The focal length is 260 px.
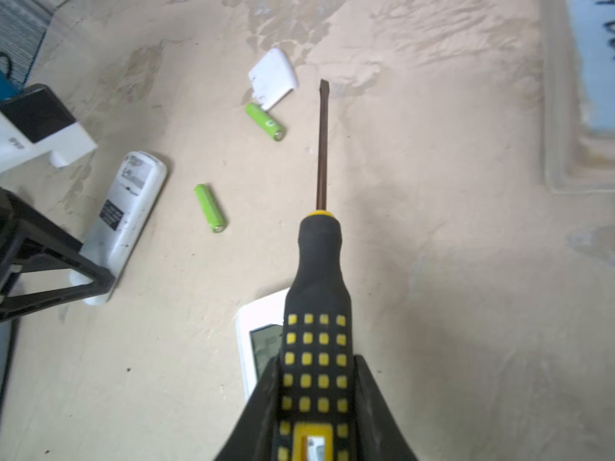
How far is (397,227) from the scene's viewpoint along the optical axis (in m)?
0.146

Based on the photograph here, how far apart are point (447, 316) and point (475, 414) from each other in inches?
1.54

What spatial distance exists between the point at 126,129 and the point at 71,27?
0.373 metres

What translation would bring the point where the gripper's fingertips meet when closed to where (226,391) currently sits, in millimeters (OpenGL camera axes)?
(-53, -47, -75)

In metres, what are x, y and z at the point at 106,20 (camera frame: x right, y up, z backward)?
(-0.315, 0.308, -0.413)

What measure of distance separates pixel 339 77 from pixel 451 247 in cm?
13.7

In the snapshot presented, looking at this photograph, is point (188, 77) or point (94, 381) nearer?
point (94, 381)

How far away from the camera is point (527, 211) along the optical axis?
122 millimetres

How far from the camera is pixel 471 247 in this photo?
12.8 centimetres

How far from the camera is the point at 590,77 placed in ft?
0.314

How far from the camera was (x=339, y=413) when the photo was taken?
66 mm

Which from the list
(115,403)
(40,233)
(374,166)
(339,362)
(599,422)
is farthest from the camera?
(115,403)

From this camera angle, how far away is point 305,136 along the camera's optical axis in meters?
0.190

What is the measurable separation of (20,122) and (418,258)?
0.860 feet

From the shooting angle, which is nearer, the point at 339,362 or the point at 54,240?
the point at 339,362

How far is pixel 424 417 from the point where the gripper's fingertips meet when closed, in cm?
6.7

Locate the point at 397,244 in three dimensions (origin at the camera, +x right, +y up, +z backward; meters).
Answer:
(0.050, -0.007, -0.144)

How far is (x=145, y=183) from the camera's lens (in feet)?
0.766

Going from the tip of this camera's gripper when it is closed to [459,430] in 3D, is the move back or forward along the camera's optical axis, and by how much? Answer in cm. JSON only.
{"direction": "forward", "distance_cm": 1.9}

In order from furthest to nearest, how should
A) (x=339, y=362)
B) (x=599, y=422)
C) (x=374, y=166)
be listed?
(x=374, y=166)
(x=599, y=422)
(x=339, y=362)

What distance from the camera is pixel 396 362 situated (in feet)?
0.430

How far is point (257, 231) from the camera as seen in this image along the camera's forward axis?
7.41 inches

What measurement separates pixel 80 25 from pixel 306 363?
2.189ft

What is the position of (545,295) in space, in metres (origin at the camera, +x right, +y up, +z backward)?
(0.105, -0.027, -0.112)

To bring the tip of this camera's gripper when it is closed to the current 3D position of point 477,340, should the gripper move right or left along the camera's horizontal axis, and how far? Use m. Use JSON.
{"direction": "right", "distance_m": 0.077}

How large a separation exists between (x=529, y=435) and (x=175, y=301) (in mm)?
221

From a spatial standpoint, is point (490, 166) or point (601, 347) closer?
point (601, 347)
